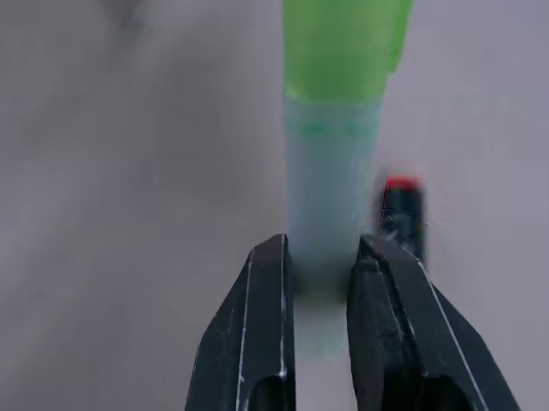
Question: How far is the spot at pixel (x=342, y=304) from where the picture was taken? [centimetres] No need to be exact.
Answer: 9cm

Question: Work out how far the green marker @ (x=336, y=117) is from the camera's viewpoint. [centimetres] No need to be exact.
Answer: 7cm

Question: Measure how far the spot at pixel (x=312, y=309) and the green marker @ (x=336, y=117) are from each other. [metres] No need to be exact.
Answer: 0.04m

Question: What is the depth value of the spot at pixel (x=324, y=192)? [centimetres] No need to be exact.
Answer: 8cm

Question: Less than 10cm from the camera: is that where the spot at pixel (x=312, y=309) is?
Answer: Yes

